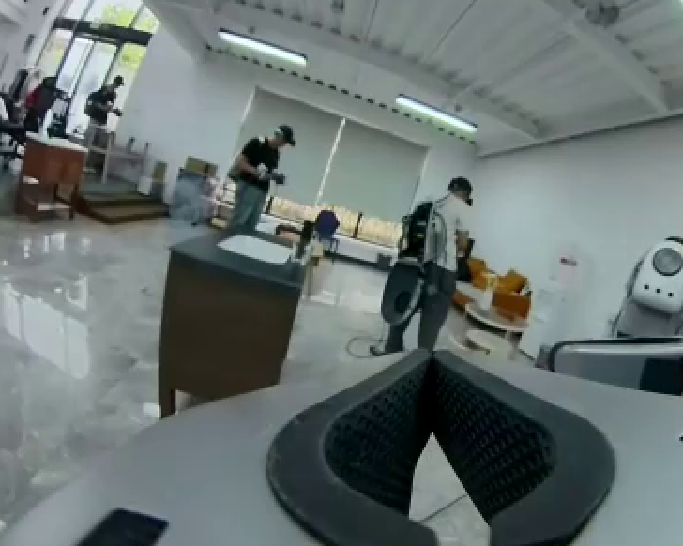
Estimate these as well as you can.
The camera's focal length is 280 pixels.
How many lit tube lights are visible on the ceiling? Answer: There are two lit tube lights on the ceiling.
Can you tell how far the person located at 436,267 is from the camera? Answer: 6.1 feet.
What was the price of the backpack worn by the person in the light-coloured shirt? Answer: The photo cannot show that.
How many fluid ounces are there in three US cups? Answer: 24 US fluid ounces
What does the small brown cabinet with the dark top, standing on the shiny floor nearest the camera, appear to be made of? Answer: Wood, or a wood-like material
